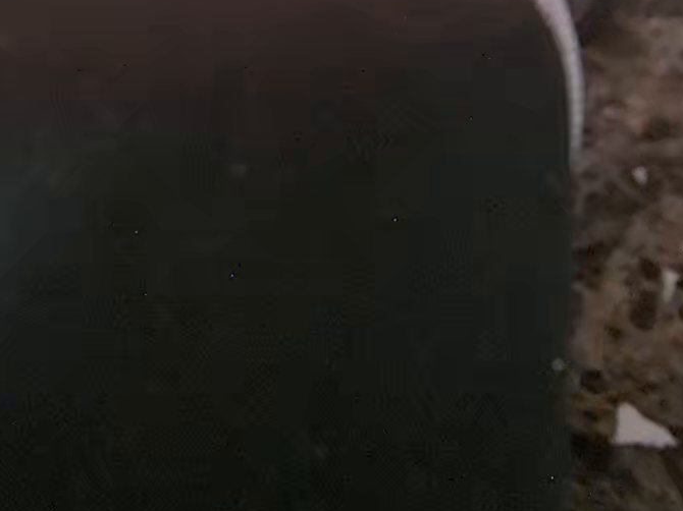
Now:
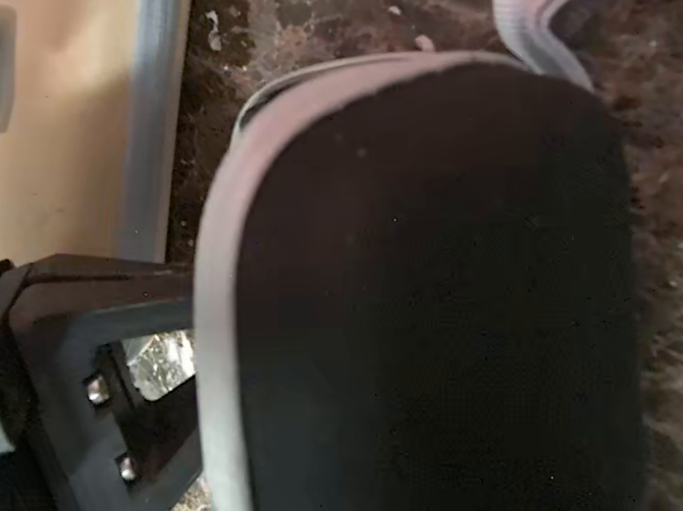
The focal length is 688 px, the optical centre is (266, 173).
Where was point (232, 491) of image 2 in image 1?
moved
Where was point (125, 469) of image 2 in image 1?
out of view
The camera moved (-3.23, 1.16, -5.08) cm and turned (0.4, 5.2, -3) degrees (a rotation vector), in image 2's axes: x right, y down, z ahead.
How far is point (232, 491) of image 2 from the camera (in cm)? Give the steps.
Match in image 1: it moved, so can't triangulate
Estimated depth ≈ 8.9 cm
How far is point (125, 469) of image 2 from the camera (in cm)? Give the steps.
Match in image 1: out of view, so can't triangulate
Estimated depth ≈ 17.3 cm
